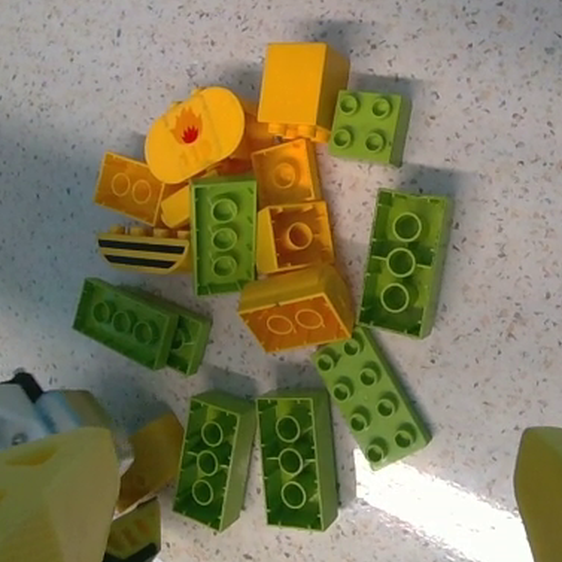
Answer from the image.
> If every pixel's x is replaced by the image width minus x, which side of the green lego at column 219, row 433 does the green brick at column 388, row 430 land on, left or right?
left
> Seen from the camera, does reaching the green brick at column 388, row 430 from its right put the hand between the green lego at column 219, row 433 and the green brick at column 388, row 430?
no
